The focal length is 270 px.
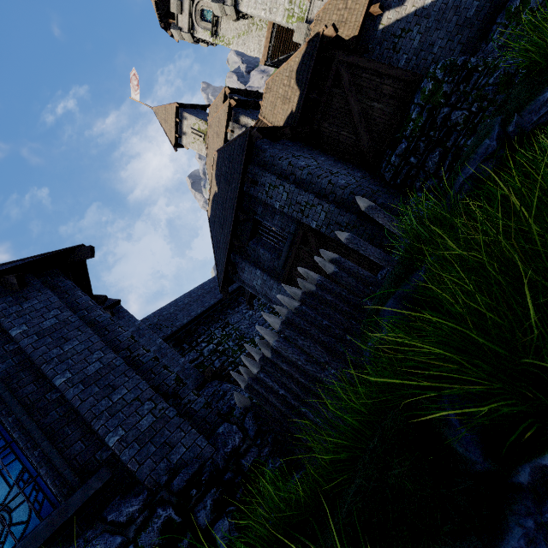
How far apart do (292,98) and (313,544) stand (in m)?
12.6

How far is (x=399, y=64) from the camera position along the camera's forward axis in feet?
36.1

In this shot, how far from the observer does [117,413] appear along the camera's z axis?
4629 mm

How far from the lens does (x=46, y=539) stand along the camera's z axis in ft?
11.2

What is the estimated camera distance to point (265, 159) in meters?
9.28

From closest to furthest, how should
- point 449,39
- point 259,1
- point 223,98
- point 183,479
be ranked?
point 183,479 → point 449,39 → point 223,98 → point 259,1

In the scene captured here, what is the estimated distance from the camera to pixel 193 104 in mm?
26328

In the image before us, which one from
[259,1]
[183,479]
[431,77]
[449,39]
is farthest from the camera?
[259,1]

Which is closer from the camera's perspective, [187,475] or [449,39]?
[187,475]

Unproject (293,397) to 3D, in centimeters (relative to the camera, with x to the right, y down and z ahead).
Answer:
(35, 225, 498)

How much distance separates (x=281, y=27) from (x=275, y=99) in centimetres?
3048

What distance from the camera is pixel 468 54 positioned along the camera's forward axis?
9859mm

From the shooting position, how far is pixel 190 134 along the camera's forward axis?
25.9m

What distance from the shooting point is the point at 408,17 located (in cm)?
1032

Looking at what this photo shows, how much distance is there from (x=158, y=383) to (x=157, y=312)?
57.3 feet

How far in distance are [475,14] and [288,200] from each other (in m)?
9.09

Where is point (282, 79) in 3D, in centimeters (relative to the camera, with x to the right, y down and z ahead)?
(38, -814, 1145)

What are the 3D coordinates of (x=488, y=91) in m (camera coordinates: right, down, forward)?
(5.62, -4.79, 7.18)

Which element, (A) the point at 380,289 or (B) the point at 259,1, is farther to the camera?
(B) the point at 259,1

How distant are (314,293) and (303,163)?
5.50 meters

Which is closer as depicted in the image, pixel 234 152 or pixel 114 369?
pixel 114 369

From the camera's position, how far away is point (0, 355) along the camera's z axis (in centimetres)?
506

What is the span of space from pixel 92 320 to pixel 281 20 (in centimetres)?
3846
